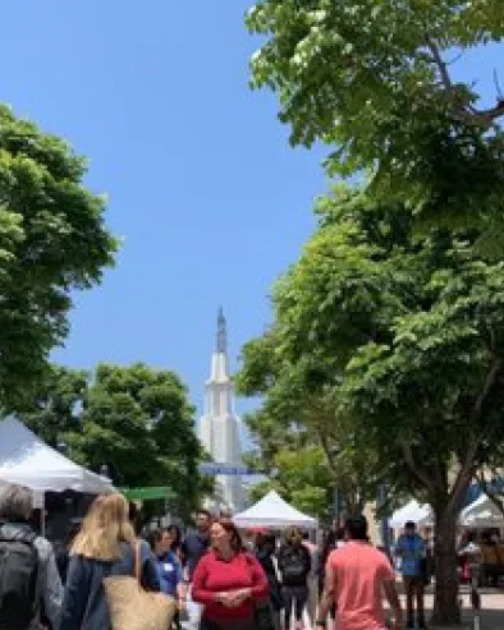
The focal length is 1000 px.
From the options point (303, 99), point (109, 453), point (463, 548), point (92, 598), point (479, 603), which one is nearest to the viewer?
point (92, 598)

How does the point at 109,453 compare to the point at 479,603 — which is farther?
the point at 109,453

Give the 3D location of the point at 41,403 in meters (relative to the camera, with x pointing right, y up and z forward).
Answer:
(-12.21, -5.11, 57.26)

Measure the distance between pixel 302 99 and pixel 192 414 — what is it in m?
54.0

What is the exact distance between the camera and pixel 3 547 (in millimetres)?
5517

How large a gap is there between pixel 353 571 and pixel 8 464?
379 inches

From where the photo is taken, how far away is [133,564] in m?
5.60

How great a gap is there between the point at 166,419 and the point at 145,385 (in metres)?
2.45

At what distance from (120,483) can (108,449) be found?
264 cm

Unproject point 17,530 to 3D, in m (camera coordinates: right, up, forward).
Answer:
(-1.35, -1.24, 5.63)

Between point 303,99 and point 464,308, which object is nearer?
point 303,99

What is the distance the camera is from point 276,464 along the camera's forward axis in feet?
185

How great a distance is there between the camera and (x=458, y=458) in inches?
780

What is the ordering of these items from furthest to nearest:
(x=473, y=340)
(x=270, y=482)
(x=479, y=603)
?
1. (x=270, y=482)
2. (x=479, y=603)
3. (x=473, y=340)

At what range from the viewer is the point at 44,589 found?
5.56 meters

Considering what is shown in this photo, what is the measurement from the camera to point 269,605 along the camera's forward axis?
7.86 metres

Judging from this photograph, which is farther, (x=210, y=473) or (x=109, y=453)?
(x=210, y=473)

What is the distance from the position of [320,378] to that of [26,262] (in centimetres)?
703

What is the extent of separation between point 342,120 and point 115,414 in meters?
50.0

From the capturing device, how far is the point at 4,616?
17.4 ft

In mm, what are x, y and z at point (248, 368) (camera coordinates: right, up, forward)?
(-107, -1774, 32928)

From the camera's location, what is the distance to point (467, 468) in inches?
739

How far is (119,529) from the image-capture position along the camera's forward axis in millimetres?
5660
